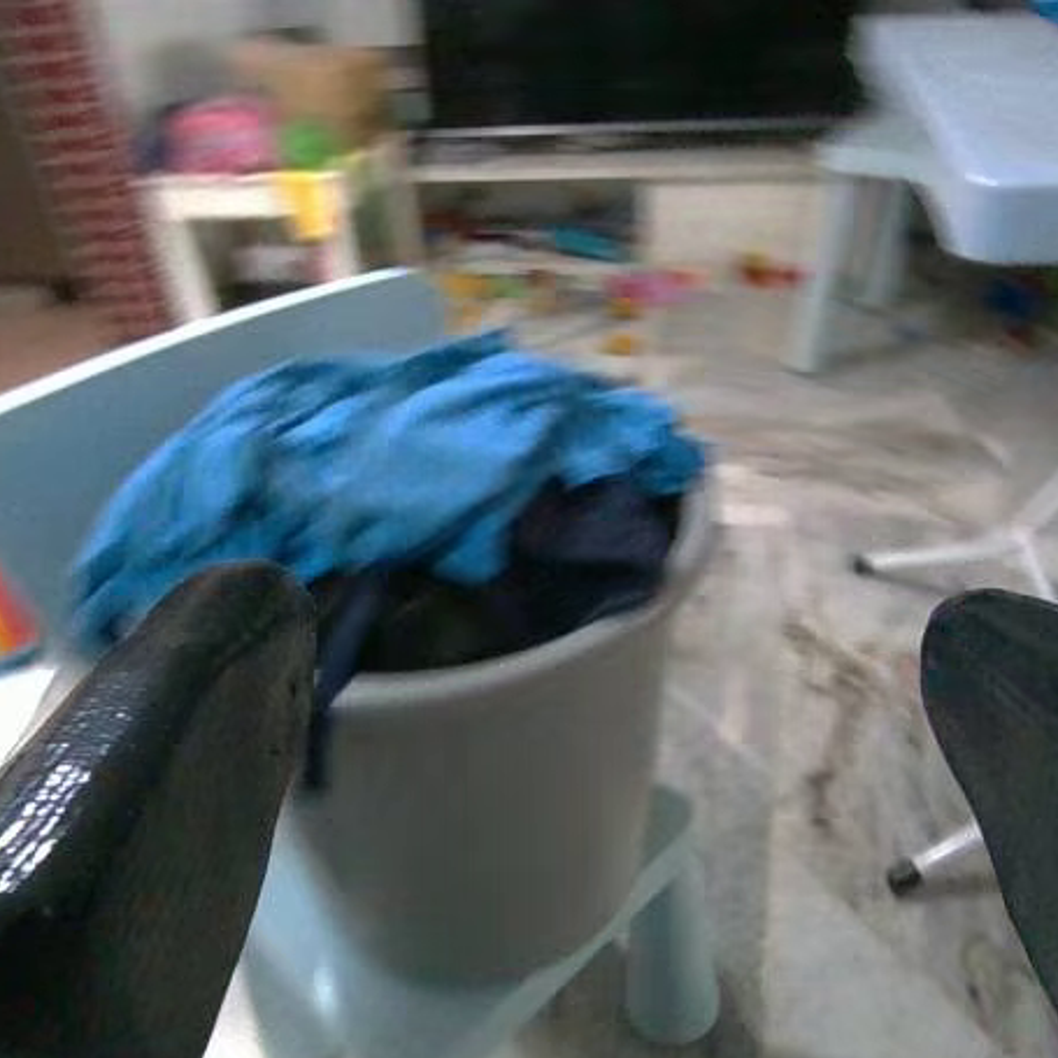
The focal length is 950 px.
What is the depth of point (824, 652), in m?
1.281
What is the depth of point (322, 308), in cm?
67.7
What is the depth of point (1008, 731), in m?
0.086
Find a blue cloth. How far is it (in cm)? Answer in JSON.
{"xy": [356, 463], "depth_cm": 44.0}
